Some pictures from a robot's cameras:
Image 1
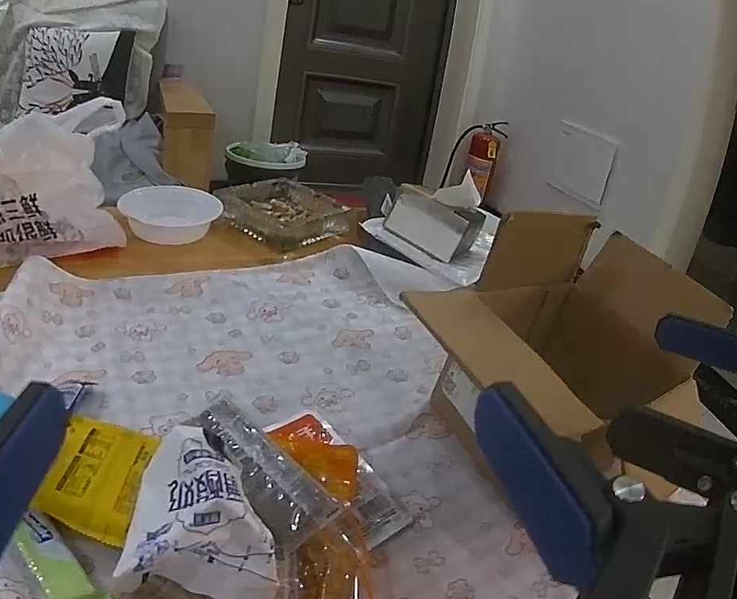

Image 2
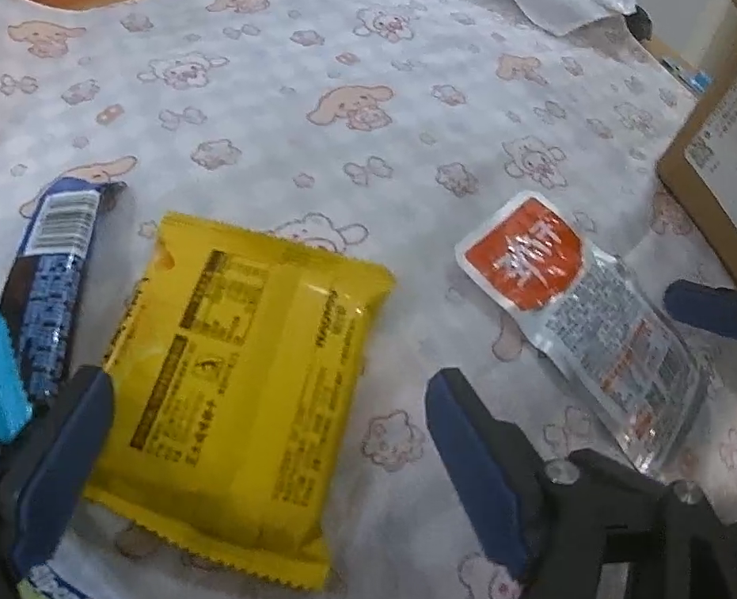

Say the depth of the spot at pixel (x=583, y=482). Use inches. Roughly 3.2 inches
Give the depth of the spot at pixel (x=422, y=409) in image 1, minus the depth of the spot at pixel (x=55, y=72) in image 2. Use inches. 9.0 inches
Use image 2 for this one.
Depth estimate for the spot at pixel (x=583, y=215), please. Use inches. Roughly 8.6 inches
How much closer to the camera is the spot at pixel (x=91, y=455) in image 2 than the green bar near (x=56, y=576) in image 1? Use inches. 4.4 inches
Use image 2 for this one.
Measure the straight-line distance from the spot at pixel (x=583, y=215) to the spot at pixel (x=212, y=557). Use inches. Roughly 8.2 inches
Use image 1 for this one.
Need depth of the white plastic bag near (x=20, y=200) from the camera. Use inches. Roughly 15.2 inches
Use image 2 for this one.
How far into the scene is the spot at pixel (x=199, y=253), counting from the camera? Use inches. Roughly 5.6 inches
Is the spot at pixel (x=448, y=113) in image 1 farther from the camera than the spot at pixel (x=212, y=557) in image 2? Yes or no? Yes
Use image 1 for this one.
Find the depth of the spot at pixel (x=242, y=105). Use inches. Roughly 69.3 inches
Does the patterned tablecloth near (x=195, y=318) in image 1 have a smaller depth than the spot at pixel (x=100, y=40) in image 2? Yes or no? No
